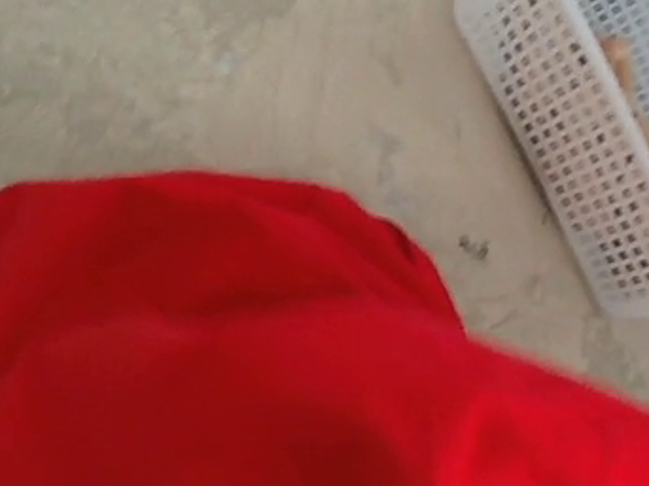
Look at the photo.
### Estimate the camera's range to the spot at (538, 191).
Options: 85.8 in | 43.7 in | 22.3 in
22.3 in

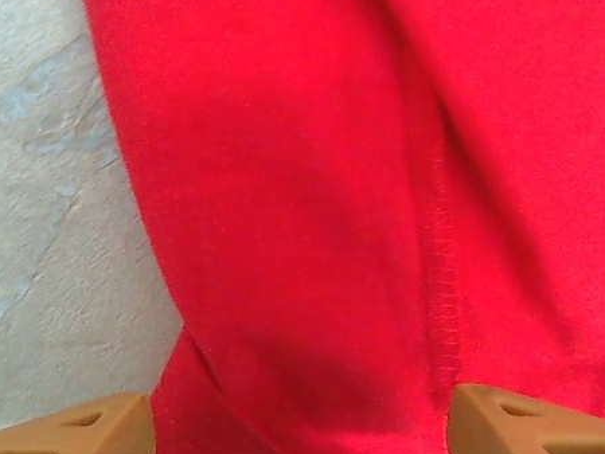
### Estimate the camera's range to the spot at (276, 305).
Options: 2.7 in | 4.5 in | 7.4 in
4.5 in

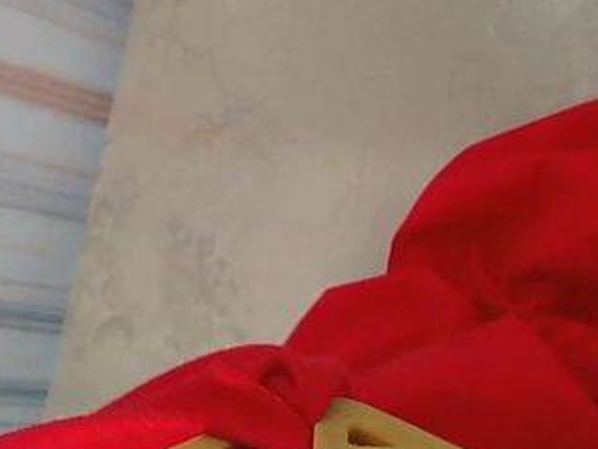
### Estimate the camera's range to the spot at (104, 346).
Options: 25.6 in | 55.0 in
25.6 in

